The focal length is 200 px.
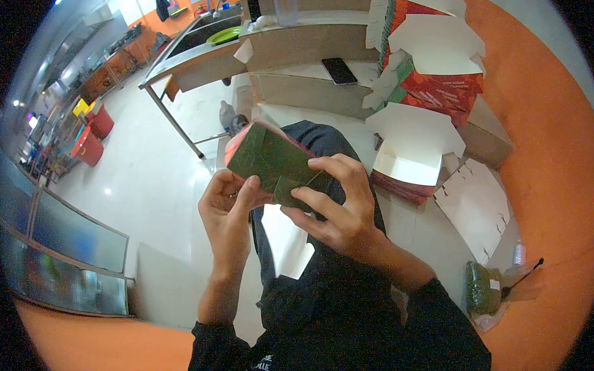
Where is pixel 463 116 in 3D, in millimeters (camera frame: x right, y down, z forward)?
(428, -182, 367)

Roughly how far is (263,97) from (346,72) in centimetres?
34.1

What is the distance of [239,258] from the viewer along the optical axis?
0.23 meters

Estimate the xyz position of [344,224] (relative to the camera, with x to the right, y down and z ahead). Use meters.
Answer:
(0.046, 0.038, 0.191)

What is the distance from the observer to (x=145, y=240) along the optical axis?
1136mm

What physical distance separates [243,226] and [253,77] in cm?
64.1

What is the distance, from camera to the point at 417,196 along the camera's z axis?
1.608 ft

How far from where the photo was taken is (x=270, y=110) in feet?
2.46

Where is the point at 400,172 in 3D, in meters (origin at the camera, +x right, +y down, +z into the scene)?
(0.279, -0.036, 0.495)

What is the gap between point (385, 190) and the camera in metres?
0.54

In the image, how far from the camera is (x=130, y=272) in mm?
986

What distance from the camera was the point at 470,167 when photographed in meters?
0.56

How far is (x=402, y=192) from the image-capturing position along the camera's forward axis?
1.656 feet

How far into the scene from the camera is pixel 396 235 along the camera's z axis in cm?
49.4
